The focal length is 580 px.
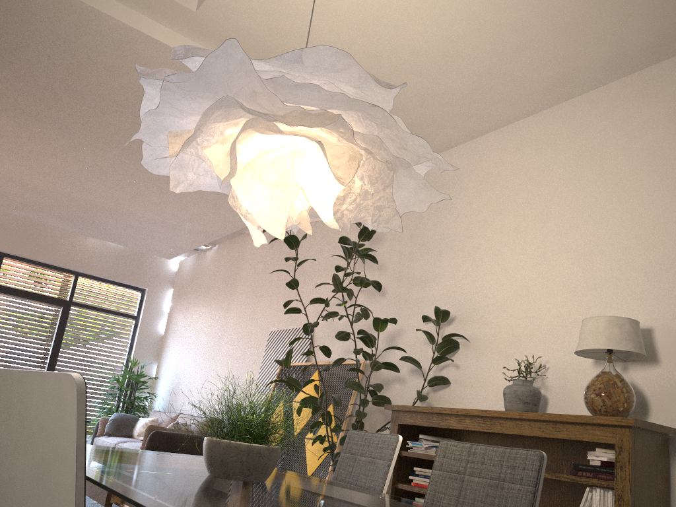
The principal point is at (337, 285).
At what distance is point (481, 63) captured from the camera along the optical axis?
4.13m

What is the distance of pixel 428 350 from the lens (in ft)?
16.1

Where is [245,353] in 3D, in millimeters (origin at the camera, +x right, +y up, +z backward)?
(-1196, -875, -7540)

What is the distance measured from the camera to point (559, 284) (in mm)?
4058

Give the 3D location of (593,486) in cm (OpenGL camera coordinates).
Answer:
(139, -109, -318)

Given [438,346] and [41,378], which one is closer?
[41,378]

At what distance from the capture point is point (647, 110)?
12.7ft

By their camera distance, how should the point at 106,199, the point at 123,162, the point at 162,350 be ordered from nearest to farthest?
the point at 123,162
the point at 106,199
the point at 162,350

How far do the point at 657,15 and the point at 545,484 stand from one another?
9.67ft

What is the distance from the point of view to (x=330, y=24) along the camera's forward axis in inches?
155

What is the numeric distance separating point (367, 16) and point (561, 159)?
1751mm

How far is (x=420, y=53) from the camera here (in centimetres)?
411

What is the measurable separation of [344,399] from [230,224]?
3395 mm

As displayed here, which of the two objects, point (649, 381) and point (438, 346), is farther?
point (438, 346)

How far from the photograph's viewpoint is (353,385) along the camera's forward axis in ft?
14.9

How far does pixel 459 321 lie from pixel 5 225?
24.4 ft

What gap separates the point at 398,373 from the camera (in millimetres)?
5135

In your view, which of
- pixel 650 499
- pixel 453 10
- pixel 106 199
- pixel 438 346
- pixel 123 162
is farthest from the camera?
pixel 106 199

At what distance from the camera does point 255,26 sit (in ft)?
13.4

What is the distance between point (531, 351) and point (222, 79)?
3.17 metres

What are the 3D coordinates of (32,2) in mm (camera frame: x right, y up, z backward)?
(-2070, 1912, -3954)

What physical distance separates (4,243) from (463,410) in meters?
7.85

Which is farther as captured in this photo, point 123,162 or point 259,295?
point 259,295
